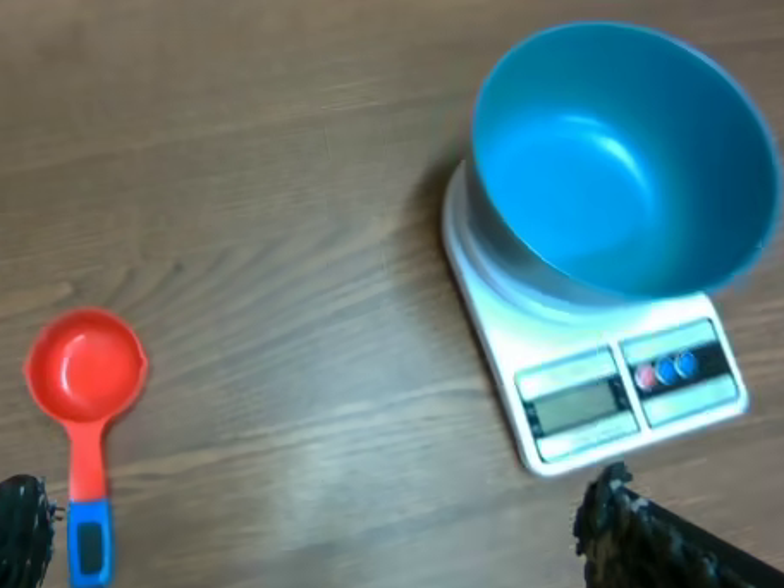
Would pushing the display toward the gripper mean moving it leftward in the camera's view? yes
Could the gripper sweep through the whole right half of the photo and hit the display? yes
